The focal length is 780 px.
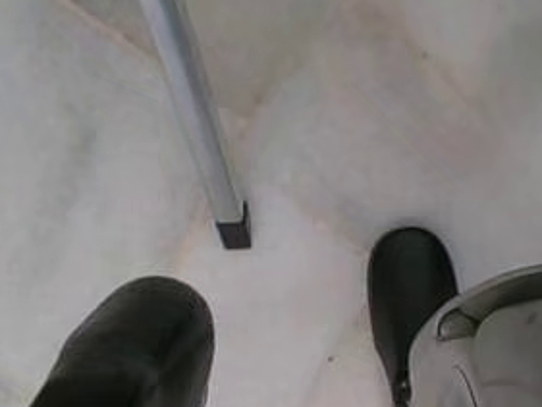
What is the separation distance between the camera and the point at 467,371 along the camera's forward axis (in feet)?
0.98

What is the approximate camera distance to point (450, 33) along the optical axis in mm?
607

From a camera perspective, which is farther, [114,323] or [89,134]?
[89,134]

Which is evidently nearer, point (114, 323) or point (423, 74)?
point (114, 323)

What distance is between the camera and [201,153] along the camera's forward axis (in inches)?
20.51

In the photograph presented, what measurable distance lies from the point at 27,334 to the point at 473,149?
38.9cm

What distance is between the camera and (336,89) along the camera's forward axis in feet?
2.02

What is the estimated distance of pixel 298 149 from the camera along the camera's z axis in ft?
2.03

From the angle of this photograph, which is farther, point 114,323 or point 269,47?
point 269,47

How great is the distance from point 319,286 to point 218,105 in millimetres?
162

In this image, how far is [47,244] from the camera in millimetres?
640

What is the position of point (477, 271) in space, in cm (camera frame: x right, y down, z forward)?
(16.5, 5.4, 60.6)

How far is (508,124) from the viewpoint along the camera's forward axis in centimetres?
60.3

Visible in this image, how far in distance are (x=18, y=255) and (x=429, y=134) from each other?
34.2 centimetres

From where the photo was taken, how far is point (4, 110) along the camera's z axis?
64.1 centimetres

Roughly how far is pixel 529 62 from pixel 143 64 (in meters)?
0.30

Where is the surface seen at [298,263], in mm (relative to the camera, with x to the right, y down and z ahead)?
(22, 49, 619)

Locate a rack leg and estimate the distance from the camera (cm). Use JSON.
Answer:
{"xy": [164, 26], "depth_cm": 40.7}
